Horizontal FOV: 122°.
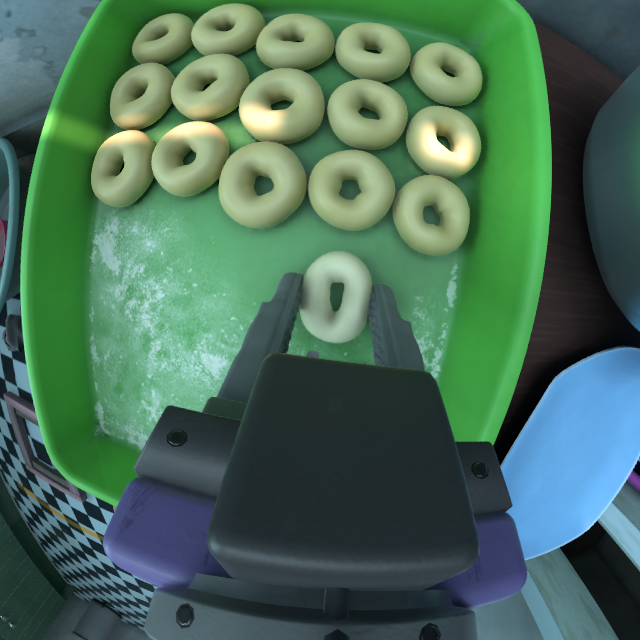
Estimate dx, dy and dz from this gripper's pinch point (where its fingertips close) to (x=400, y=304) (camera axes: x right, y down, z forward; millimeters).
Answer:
(42, 6, 20)

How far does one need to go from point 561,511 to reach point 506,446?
0.577ft

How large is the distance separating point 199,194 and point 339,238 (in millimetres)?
98

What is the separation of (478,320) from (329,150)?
140 mm

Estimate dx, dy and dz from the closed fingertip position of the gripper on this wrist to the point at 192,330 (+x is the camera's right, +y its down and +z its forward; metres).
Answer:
(-0.097, 0.023, 0.028)

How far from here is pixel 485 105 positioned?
0.484ft

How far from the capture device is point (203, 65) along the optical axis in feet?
0.459

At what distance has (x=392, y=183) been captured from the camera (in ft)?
0.509

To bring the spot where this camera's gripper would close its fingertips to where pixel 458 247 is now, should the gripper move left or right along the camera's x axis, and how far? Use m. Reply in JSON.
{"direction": "right", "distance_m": 0.076}

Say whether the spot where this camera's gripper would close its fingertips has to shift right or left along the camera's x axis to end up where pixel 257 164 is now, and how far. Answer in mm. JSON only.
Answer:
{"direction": "left", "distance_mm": 45}

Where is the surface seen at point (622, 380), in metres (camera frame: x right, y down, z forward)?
(0.306, 0.061, 0.189)

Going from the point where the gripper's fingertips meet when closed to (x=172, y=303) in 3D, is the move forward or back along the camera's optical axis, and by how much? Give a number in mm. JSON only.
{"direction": "forward", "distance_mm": 24}

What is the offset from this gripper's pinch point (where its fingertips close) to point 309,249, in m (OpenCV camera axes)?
(-0.016, -0.028, 0.015)

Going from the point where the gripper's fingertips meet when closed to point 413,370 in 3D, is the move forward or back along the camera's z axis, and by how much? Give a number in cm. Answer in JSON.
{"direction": "back", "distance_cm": 11.7}

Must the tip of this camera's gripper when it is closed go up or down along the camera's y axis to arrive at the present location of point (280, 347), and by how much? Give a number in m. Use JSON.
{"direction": "down", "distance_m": 0.026}

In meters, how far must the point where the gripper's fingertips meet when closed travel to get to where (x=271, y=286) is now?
0.045

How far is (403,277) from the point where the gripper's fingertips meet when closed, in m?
0.048

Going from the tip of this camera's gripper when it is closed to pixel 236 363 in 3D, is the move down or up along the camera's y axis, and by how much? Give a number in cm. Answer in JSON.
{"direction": "down", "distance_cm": 3.0}

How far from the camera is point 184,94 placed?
0.144 meters

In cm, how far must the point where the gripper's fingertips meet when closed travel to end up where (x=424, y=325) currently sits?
6.7
